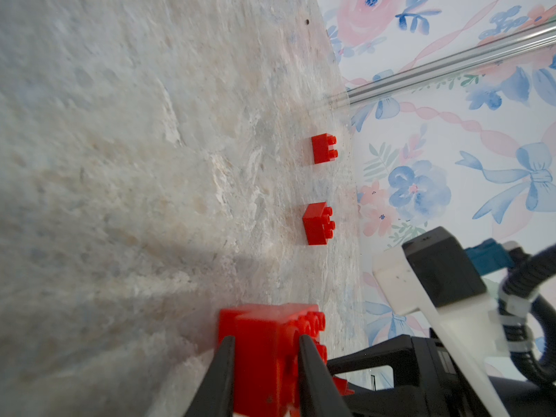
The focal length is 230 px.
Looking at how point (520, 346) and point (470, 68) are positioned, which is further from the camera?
point (470, 68)

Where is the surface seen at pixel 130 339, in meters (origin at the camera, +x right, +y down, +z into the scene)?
(-0.050, 0.041, 0.075)

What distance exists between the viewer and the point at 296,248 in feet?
0.709

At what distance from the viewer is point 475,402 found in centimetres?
12.7

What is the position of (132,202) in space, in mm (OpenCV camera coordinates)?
(-52, -2, 81)

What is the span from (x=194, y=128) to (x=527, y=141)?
0.758 metres

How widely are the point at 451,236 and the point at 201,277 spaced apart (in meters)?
0.128

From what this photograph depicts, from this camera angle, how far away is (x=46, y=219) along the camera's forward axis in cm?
5.9

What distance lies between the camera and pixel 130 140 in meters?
0.082

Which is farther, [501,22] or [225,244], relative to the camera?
[501,22]

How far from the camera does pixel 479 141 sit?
593 mm

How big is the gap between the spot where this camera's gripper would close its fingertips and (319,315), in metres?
0.037

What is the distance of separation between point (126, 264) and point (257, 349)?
54 millimetres

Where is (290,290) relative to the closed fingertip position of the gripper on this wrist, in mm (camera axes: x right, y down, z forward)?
(14, 13, 101)

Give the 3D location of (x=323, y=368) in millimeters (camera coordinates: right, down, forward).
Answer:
(14, 46, 72)

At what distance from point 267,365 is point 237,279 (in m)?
0.055

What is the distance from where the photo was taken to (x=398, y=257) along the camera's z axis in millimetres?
137

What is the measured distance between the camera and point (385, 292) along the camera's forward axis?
136mm

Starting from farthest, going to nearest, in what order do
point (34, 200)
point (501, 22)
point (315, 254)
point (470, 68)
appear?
point (470, 68) > point (501, 22) > point (315, 254) > point (34, 200)

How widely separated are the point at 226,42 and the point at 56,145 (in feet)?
0.388

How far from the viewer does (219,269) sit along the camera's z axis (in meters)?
0.119

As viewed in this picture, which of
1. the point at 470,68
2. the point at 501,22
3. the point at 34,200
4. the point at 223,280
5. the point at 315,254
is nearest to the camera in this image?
the point at 34,200

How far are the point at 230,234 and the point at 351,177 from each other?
494 millimetres

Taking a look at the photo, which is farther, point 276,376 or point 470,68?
point 470,68

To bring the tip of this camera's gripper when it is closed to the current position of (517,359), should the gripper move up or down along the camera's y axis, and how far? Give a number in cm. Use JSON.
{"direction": "down", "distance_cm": 2.4}

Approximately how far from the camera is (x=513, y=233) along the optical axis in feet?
1.788

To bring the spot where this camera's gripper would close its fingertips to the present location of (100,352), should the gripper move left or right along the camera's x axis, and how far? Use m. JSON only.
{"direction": "left", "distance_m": 0.049}
